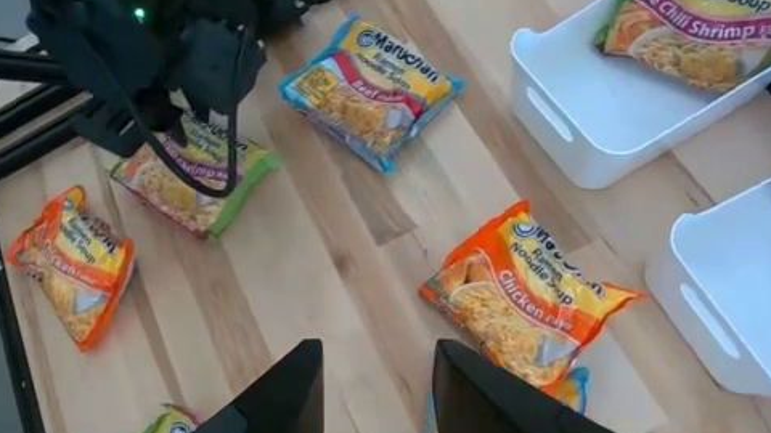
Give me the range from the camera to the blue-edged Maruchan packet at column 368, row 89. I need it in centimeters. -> 49.1 cm
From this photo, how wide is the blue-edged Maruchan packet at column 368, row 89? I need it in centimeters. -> 12.7 cm
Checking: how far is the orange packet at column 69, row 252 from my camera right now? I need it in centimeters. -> 49.0 cm
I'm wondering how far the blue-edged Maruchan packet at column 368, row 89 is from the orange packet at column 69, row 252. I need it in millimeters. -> 324 mm
